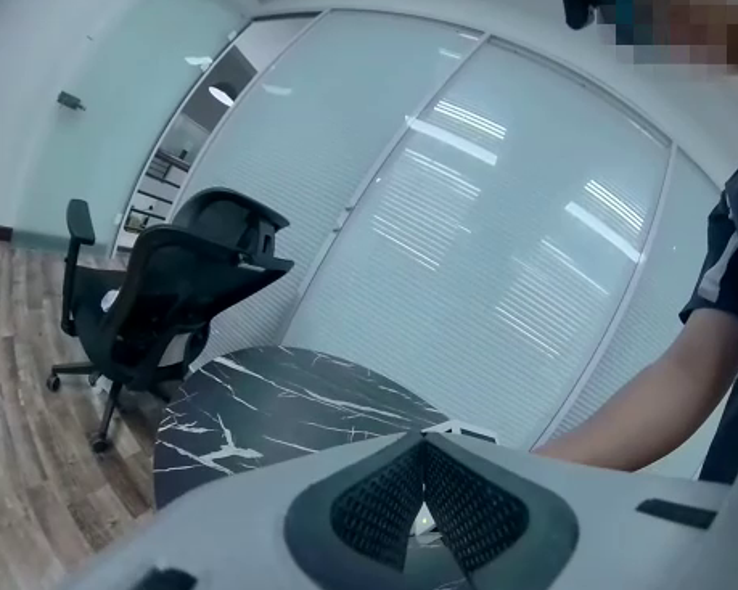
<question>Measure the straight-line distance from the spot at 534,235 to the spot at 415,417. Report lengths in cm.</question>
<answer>74.5 cm</answer>
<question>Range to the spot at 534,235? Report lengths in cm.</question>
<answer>73.0 cm</answer>
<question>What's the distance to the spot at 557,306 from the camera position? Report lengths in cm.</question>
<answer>68.8 cm</answer>
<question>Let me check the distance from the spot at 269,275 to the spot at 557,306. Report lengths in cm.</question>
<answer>98.0 cm</answer>
